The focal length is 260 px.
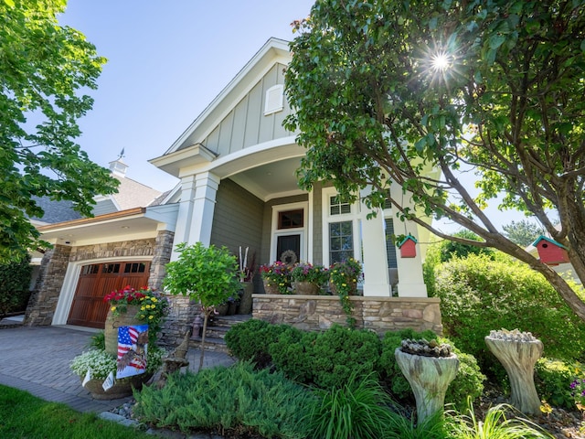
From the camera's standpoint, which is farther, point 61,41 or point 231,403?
point 61,41

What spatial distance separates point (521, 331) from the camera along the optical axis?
4.33 meters

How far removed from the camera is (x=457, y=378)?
2.96 meters

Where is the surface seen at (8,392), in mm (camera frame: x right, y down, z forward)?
(-3567, 2177, 3244)

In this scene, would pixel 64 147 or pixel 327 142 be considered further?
pixel 64 147

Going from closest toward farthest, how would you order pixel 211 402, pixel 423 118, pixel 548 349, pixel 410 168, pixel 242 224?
pixel 423 118, pixel 211 402, pixel 410 168, pixel 548 349, pixel 242 224

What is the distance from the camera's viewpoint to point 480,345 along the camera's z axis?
4.36m

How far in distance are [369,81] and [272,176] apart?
205 inches

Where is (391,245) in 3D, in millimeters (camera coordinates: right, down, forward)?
(2393, 628, 6227)

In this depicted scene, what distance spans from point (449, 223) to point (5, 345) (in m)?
9.55

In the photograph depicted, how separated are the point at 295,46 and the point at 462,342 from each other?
212 inches

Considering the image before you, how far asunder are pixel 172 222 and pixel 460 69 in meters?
6.73

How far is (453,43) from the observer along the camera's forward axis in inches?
71.2

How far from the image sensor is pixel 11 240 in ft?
10.6

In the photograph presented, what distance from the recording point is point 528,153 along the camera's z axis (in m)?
3.02

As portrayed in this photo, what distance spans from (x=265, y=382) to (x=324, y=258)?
4.48 metres

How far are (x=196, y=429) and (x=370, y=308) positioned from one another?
294cm

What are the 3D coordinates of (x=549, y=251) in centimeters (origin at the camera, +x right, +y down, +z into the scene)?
(267, 34, 268)

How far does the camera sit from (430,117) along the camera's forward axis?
216 centimetres

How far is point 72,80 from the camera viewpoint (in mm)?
5297

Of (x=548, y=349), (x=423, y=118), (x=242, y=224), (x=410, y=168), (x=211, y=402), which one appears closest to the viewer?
(x=423, y=118)

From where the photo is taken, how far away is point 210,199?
22.8 feet
